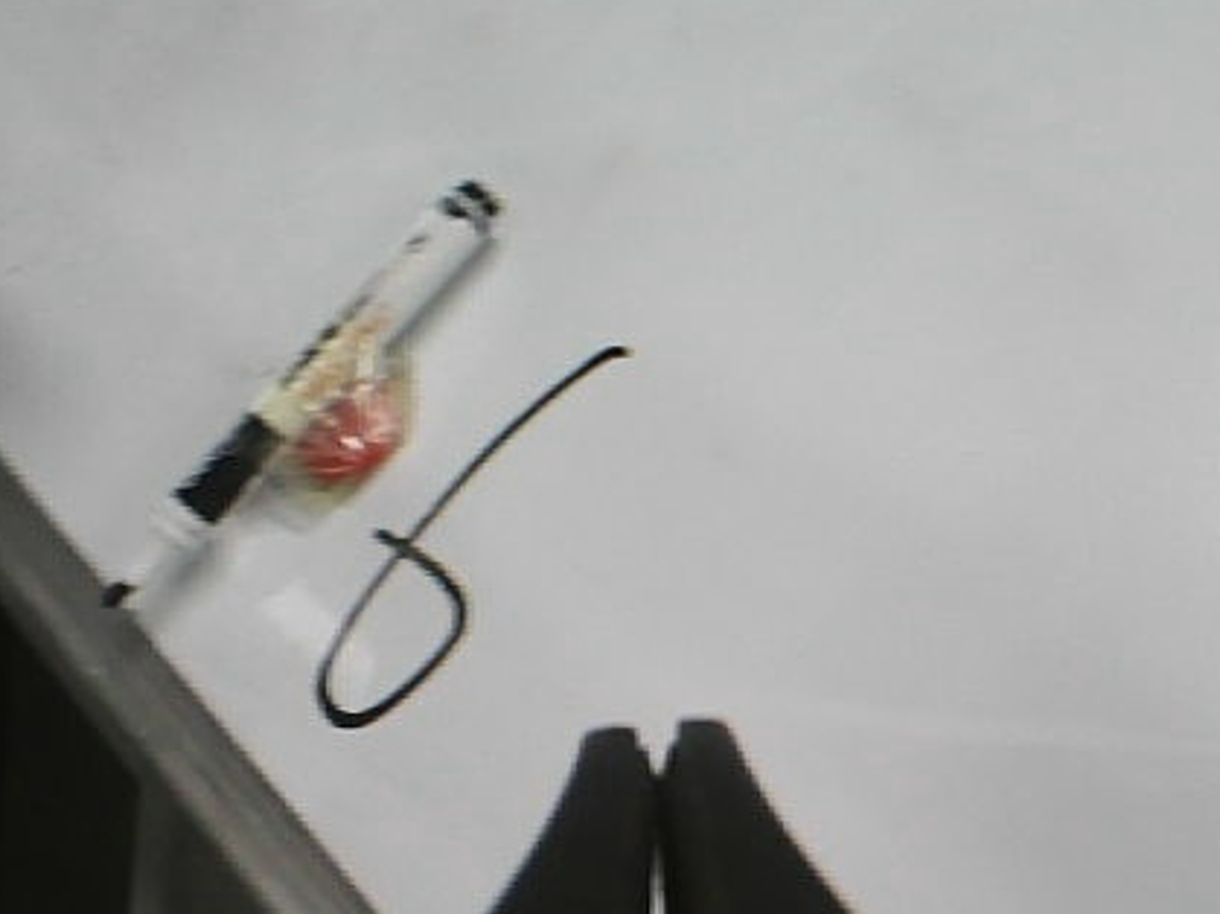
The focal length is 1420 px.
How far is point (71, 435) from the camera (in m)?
0.408
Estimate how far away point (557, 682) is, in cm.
34.9
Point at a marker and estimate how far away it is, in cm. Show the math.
Location: (455, 231)
Edge pixels: (112, 605), (490, 194)
Size in the image = √((490 − 112)² + (605 − 194)²) = 558 px
True size ≈ 14.4 cm
Distance = focal length × true size / size in the image = 1420 × 14.4 / 558 = 36.6 cm
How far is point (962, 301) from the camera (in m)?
0.351
